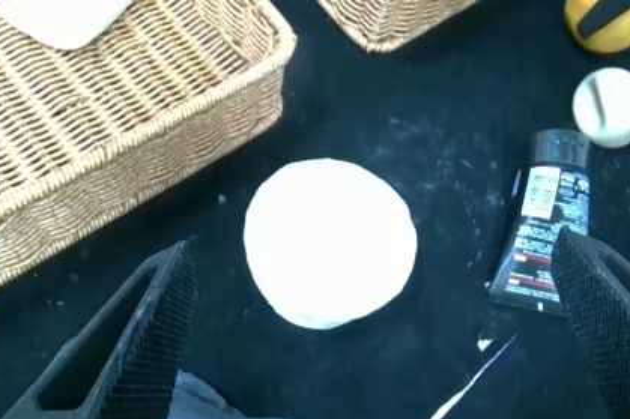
how wide the white roll @ x=331, y=232 is?

Just about 10.5 cm.

What's the camera's distance to the white roll @ x=331, y=232?

29.0 cm, roughly.

